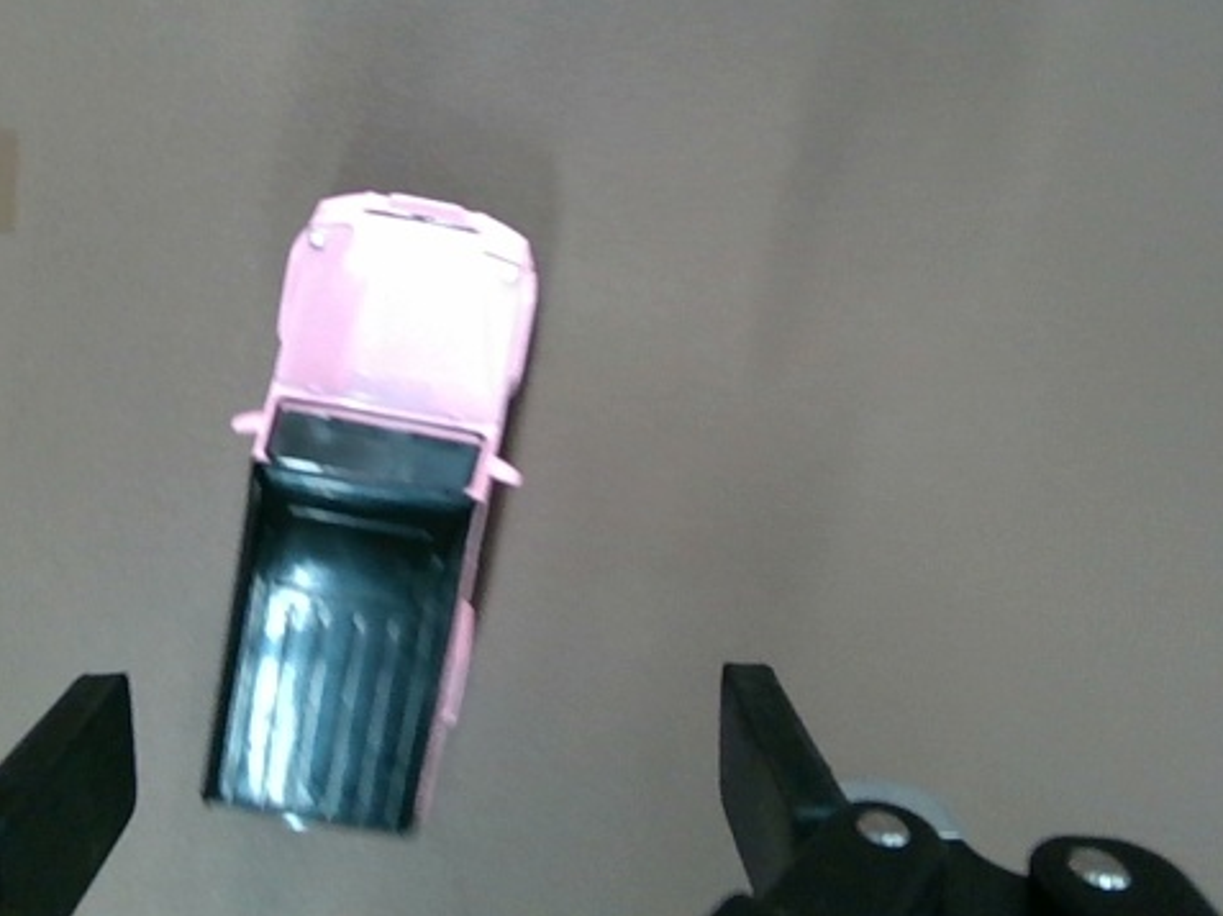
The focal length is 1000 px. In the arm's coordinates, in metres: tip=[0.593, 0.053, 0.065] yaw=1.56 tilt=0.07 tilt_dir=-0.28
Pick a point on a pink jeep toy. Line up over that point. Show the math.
Pink jeep toy: at (403, 329)
Spot straight below the gripper: (443, 621)
Gap right in the image ≈ -0.008 m
Gap up in the image ≈ 0.053 m
Image right, in the arm's axes = (cos(yaw), sin(yaw)) = (cos(1.56), sin(1.56)) = (0.011, 1.000)
Image up, in the arm's axes = (-sin(yaw), cos(yaw)) = (-1.000, 0.011)
Move = gap right × image right + gap up × image up = -0.008 × (0.011, 1.000) + 0.053 × (-1.000, 0.011) = (-0.053, -0.007) m
Target = tip + move = (0.593, 0.053) + (-0.053, -0.007) = (0.540, 0.046) m
Length of the move = √((-0.053)² + (-0.007)²) = 0.053 m
Lined up before moving (within 0.02 m)? 0.053 ≥ 0.02, so no
